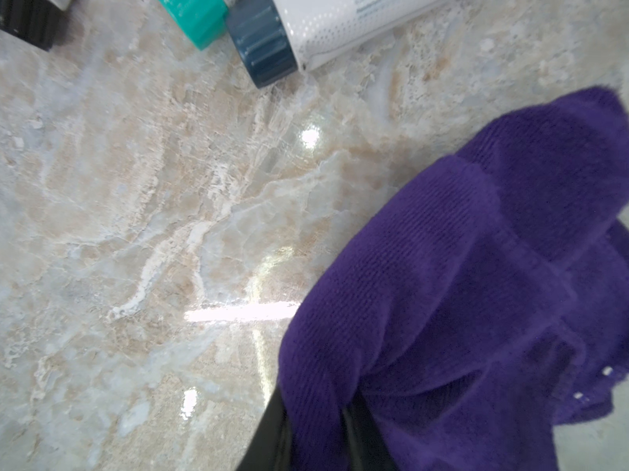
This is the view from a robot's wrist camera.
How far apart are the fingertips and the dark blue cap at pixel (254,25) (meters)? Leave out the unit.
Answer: 0.13
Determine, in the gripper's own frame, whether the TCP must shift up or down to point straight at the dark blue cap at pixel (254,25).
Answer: up
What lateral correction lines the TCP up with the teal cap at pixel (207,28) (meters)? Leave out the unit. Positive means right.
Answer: -0.05
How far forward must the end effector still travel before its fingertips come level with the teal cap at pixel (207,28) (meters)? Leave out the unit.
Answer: 0.07
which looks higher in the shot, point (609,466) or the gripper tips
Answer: the gripper tips
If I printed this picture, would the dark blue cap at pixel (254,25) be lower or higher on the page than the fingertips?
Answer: higher
